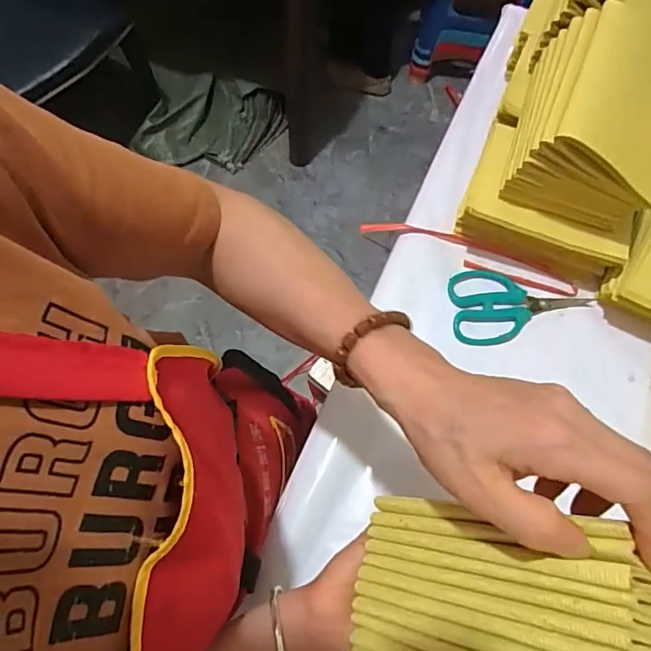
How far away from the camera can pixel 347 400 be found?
1.679ft

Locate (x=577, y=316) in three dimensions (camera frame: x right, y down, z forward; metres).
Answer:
(0.276, -0.010, 0.554)

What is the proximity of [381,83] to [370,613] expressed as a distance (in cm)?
180.9

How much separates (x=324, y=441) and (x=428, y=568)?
0.775ft

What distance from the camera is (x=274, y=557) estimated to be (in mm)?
460

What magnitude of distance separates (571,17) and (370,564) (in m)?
0.538

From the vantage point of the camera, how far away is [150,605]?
0.767 ft

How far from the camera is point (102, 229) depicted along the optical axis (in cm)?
25.7

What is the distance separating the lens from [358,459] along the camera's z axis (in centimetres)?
49.6

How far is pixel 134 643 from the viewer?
22.2 centimetres

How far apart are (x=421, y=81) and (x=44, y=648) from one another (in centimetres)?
205.5

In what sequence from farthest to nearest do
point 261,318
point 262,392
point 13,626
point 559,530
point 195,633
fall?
point 262,392
point 261,318
point 195,633
point 559,530
point 13,626

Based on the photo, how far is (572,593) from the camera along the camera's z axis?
0.704 feet

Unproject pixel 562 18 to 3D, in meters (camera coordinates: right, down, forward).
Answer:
(0.240, -0.310, 0.510)

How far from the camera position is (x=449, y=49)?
1.743 m

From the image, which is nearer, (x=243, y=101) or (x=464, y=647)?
(x=464, y=647)

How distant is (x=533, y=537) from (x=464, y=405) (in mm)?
61

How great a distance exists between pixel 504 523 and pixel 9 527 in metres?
0.194

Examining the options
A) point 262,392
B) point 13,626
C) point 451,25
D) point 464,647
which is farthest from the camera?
point 451,25

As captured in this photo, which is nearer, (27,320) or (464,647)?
(27,320)

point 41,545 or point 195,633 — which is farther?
point 195,633

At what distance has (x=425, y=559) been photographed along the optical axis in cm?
28.1

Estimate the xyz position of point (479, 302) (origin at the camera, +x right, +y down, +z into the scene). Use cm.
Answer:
(16.8, -2.6, 55.0)
